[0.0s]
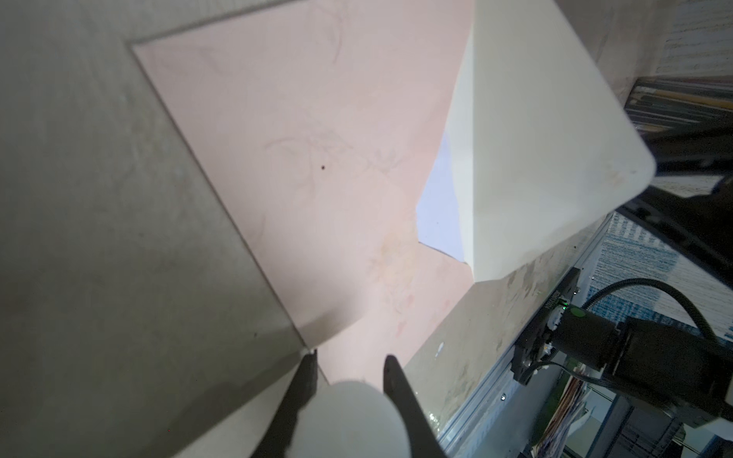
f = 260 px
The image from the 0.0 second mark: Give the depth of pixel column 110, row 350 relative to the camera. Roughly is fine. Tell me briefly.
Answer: Close to 59 mm.
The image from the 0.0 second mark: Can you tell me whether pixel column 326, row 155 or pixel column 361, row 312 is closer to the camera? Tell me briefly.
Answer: Going with pixel column 326, row 155.
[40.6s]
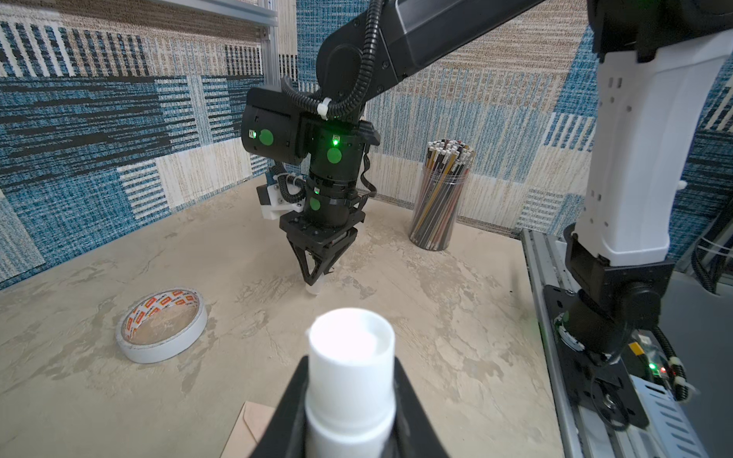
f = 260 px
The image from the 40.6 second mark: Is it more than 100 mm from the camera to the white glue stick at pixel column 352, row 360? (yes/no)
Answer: no
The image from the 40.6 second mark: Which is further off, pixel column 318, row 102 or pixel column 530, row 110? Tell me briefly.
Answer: Pixel column 530, row 110 is further away.
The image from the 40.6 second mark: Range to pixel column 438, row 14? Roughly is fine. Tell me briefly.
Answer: Roughly 206 mm.
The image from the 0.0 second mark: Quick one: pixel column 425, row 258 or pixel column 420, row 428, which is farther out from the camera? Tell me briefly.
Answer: I'd go with pixel column 425, row 258.
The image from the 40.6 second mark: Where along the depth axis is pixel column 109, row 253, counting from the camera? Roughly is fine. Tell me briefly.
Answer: That's 418 mm.
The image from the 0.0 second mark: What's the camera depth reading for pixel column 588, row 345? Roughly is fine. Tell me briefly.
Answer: Looks like 338 mm.
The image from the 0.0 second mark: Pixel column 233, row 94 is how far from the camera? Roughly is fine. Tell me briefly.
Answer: Estimated at 59 mm.
